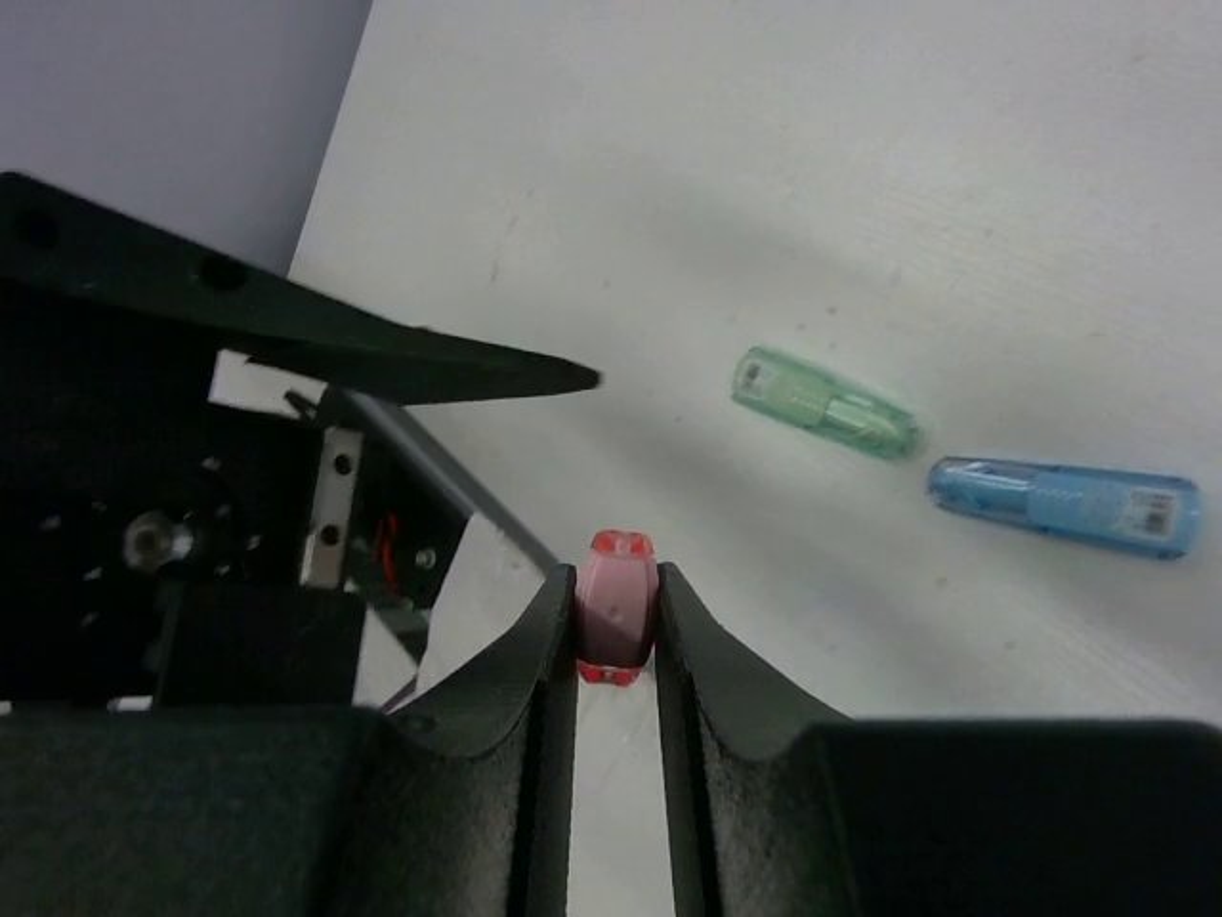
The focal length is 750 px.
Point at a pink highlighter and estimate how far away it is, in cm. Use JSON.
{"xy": [615, 616], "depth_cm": 13.1}
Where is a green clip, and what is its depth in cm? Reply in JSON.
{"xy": [825, 405], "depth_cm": 31.3}
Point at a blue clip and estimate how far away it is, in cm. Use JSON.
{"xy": [1066, 505], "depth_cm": 25.3}
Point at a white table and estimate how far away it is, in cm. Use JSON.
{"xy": [858, 172], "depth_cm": 31.9}
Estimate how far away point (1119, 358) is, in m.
0.256
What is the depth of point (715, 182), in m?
0.366
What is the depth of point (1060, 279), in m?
0.269
